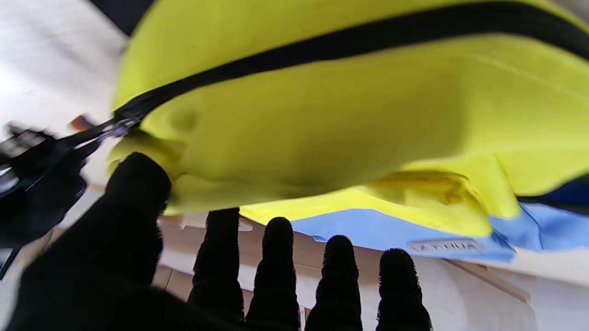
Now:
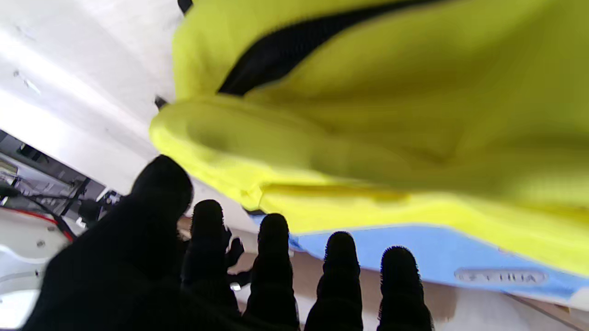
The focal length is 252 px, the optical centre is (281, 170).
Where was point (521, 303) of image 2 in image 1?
[452, 264]
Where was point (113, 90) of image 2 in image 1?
[28, 42]
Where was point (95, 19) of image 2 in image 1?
out of view
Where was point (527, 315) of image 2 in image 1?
[457, 274]
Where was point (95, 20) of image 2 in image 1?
out of view
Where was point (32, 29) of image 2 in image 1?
out of view
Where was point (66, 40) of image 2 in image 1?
out of view
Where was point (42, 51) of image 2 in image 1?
out of view
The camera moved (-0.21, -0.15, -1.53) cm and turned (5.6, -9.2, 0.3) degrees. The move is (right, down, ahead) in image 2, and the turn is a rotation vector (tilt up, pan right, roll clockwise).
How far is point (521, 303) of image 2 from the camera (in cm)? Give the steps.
Match in image 1: (452, 264)
Lens distortion: small
With the camera's turn undone = (452, 264) rotated by (-5.6, 9.2, -0.3) degrees = (530, 308)
Parallax in x = 530 - 521 = 9 px, too small to triangulate
Estimated depth ≈ 45.6 cm
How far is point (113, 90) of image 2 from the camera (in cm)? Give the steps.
Match in image 1: (28, 42)
Lens distortion: too large to triangulate
Estimated depth ≈ 29.6 cm
